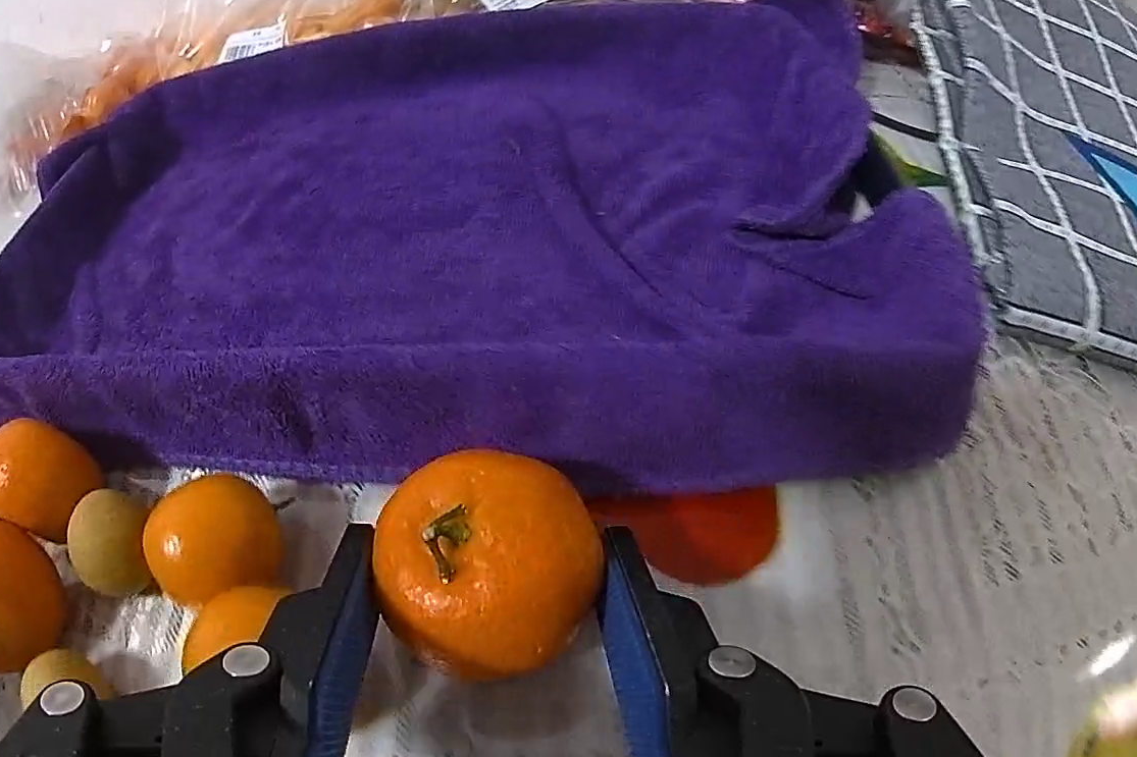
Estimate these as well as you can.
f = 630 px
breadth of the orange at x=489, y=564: 3.9 cm.
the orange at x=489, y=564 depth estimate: 9.5 cm.
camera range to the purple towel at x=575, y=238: 18.6 cm.
